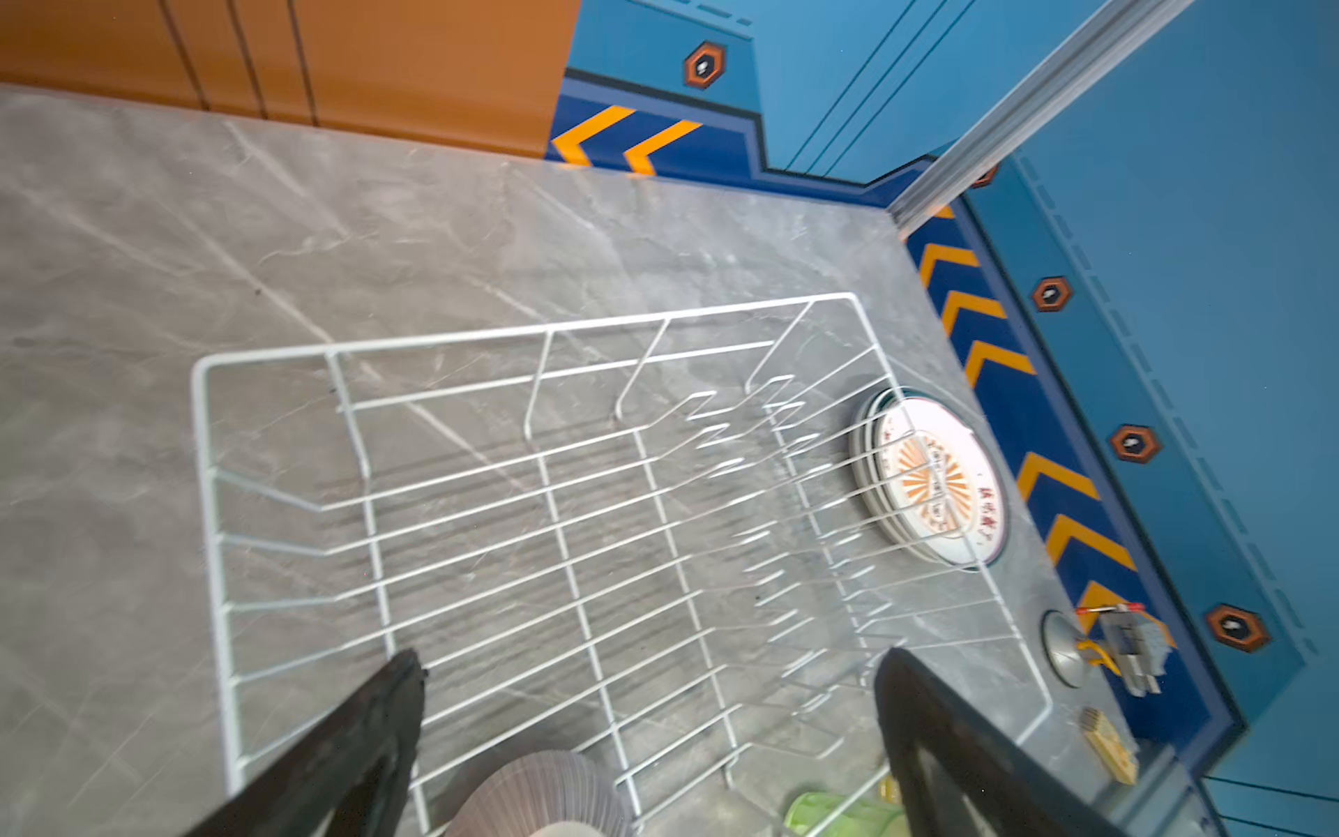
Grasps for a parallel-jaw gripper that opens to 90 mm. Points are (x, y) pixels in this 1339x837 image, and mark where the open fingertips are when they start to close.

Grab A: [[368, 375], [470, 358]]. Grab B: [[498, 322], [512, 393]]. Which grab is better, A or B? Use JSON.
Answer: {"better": "B", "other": "too_narrow"}

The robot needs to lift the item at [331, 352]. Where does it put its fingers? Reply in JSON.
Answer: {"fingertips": [[464, 322], [494, 398]]}

